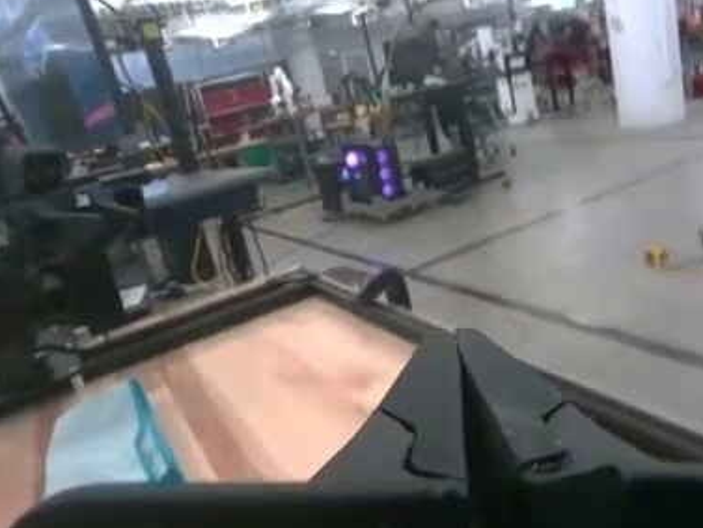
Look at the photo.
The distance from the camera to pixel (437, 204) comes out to 5.1 m.
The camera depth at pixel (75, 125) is 1.1 m.
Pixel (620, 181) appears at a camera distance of 4.4 m.
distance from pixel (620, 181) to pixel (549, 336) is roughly 2.4 m
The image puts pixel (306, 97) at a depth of 5.5 m.
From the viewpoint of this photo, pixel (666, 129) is 5.2 m away.
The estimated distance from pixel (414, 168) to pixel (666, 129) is 2.3 m.
